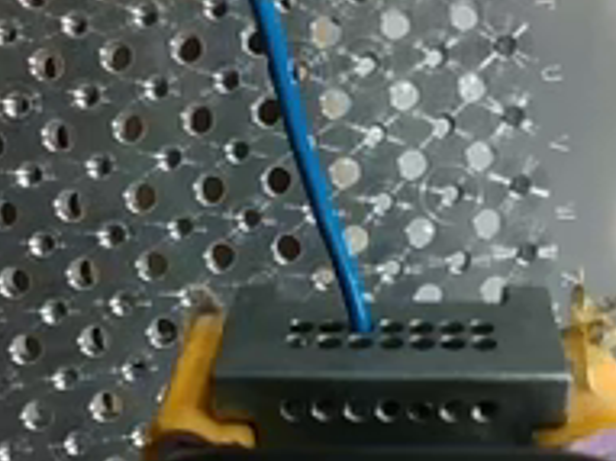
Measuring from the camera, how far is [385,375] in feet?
0.371

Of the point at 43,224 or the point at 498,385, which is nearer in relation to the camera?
the point at 498,385

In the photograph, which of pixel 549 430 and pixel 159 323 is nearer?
pixel 549 430

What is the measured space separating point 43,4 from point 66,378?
0.366 ft

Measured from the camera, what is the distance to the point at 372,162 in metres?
0.294

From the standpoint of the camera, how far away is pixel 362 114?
0.293 m

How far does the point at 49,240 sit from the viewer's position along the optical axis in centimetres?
29.9

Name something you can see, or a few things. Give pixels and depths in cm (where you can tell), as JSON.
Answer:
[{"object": "black connector", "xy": [385, 346], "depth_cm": 11.9}, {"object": "blue cable", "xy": [295, 137]}]

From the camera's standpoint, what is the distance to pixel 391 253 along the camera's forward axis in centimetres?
29.7

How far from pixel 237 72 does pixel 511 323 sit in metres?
0.189

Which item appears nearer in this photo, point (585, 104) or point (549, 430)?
point (549, 430)

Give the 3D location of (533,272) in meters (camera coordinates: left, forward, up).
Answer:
(-0.070, 0.295, -0.013)

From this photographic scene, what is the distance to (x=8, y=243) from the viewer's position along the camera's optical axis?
0.982ft

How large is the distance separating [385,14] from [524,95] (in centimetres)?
4.7

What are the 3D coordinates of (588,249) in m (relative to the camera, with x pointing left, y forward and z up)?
(-0.087, 0.294, -0.006)

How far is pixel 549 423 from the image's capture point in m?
0.113

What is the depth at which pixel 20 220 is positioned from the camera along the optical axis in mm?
299

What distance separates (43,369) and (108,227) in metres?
0.049
